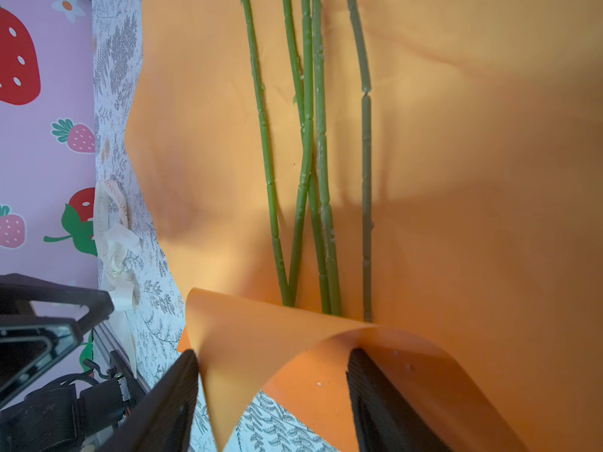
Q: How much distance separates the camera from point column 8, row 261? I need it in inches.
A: Point column 8, row 261 sits about 18.7 inches away.
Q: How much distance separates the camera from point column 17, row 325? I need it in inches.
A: Point column 17, row 325 sits about 3.8 inches away.
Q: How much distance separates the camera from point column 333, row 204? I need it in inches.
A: Point column 333, row 204 sits about 5.9 inches away.
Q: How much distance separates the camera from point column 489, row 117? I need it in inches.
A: Point column 489, row 117 sits about 4.1 inches away.
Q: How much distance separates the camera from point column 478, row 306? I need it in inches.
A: Point column 478, row 306 sits about 4.3 inches away.
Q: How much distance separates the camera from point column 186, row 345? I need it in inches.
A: Point column 186, row 345 sits about 9.5 inches away.
